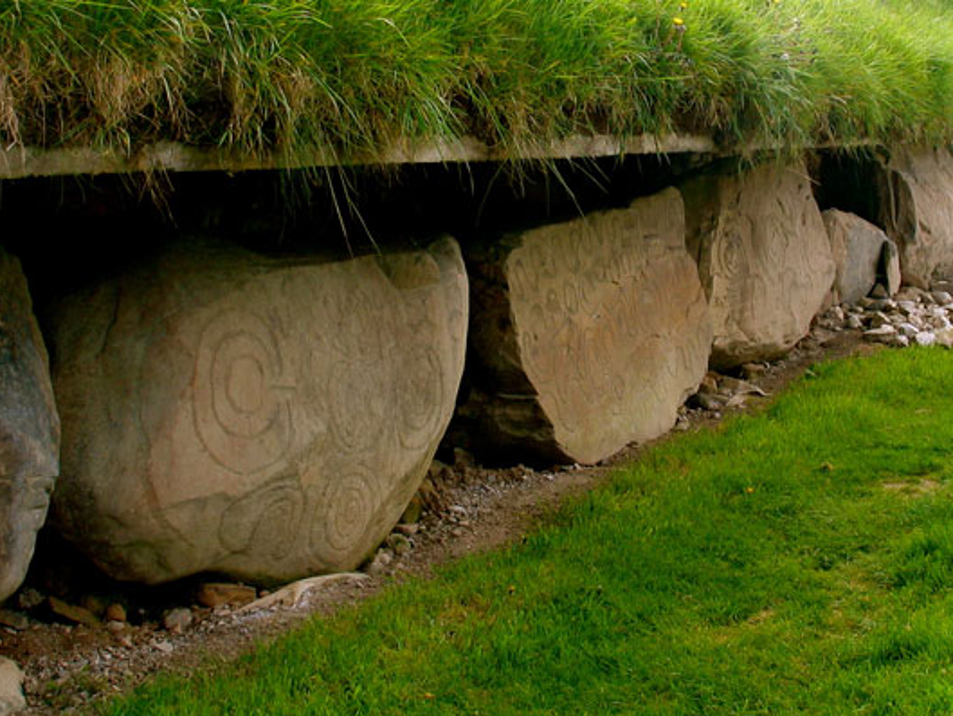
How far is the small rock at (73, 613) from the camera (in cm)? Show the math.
Edges: (46, 603), (101, 622)
Actual size ≈ 19.3 cm
Size in the image = sqrt((101 - 46)^2 + (622 - 603)^2) = 58 px
Focal length ≈ 1170 px
Depth = focal length * actual size / size in the image = 1170 * 19.3 / 58 = 389.3 cm
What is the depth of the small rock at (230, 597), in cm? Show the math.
Edges: (196, 595), (257, 595)
Actual size ≈ 21.3 cm
Size in the image = 257 - 196 = 61 px
Depth = focal length * actual size / size in the image = 1170 * 21.3 / 61 = 408.5 cm
